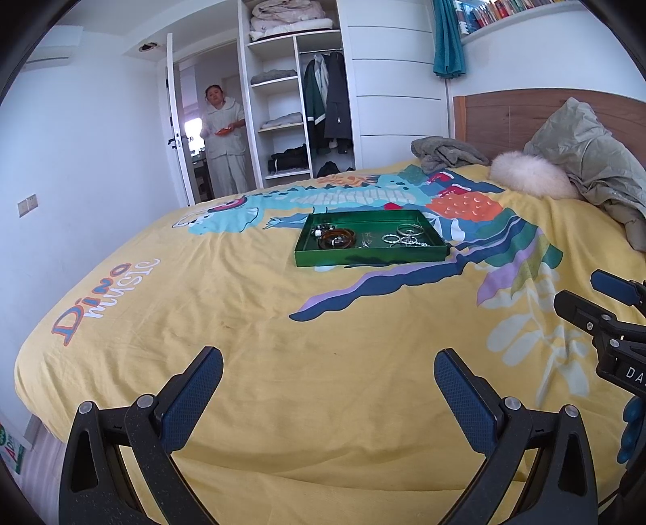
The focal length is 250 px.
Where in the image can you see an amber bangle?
(337,235)

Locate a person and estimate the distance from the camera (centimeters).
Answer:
(224, 141), 210.9 centimeters

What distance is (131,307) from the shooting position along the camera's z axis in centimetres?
41.4

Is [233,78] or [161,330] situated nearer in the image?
[161,330]

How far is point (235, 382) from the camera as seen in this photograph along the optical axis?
0.28 meters

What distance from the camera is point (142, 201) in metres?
1.72

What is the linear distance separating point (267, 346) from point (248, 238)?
38.8cm

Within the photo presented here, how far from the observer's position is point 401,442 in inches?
7.77

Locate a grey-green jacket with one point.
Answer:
(594, 162)

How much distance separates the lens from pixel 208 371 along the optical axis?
3.53 inches

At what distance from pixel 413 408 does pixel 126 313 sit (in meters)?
0.55

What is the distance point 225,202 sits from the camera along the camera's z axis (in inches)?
44.29

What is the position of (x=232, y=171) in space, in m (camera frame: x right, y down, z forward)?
(-1.035, -1.116, 2.365)

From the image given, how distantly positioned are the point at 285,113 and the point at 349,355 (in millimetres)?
2255

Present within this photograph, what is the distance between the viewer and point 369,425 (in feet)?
0.72

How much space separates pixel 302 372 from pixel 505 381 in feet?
0.82

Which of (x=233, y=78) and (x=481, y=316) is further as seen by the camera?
(x=233, y=78)

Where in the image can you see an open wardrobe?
(299, 101)

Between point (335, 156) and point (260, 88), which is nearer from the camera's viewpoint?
point (260, 88)

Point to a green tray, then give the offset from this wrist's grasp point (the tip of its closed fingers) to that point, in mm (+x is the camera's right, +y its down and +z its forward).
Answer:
[365,255], offset (71, -72, 341)

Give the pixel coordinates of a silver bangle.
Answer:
[410,230]

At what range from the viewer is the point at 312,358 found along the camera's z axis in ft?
0.99

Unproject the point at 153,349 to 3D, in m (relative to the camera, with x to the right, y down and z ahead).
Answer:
(-0.277, 0.116, 0.310)
